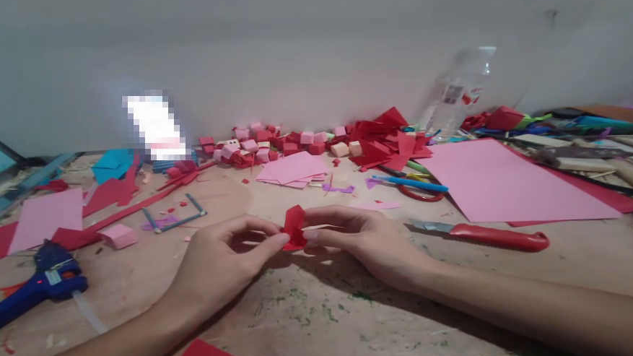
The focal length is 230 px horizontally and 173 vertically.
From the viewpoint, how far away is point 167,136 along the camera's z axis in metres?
0.500

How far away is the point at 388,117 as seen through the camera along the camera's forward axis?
577mm

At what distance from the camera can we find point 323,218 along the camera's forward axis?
25.8cm

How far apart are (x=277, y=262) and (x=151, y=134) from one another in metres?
0.485

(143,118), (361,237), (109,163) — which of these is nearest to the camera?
(361,237)

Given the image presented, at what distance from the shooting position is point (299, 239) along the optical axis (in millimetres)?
253

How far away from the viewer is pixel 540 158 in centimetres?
52.3

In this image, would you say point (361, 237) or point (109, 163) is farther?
point (109, 163)

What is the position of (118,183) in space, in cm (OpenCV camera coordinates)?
(-38.0, 1.3, 40.2)

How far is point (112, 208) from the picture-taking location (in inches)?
13.41

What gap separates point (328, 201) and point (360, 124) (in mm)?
293

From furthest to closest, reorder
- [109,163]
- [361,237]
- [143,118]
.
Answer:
1. [143,118]
2. [109,163]
3. [361,237]

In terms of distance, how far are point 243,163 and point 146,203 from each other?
20.2 cm

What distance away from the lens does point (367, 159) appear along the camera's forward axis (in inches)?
19.82

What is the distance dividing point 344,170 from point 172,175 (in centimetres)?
34.0

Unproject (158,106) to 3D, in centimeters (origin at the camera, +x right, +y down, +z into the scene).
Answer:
(-35.1, -21.0, 50.8)

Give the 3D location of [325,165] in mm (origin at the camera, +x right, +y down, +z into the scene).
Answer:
(17, -32, 483)

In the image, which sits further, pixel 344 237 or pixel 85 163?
pixel 85 163

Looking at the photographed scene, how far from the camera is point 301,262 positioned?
0.869 feet

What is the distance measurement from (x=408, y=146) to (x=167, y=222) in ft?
1.662

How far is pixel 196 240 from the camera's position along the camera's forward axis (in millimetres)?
187

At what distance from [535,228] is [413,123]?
0.419 m

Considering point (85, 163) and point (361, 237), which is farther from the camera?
point (85, 163)
